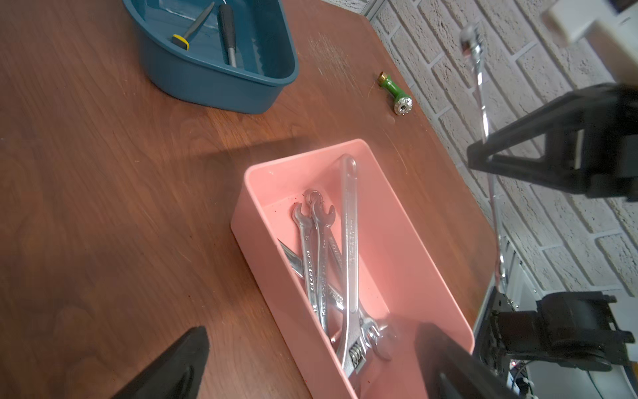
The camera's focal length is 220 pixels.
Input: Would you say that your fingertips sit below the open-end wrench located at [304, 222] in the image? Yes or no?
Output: yes
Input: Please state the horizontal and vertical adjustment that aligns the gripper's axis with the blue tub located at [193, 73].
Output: left: 11.4 centimeters / up: 9.3 centimeters
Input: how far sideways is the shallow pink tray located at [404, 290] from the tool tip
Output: right: 10.4 centimeters
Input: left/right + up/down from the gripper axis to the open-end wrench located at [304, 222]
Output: left: 1.3 centimeters / down: 4.9 centimeters
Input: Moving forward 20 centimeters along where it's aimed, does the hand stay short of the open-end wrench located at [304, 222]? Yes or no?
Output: no
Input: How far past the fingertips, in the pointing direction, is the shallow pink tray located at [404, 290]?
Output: roughly 12.8 centimeters
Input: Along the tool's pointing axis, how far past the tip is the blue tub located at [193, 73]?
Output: roughly 17.4 centimeters
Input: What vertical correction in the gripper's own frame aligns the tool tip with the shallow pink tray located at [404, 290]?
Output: down: 11.8 centimeters
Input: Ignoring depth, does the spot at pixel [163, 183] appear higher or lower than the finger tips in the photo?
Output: higher
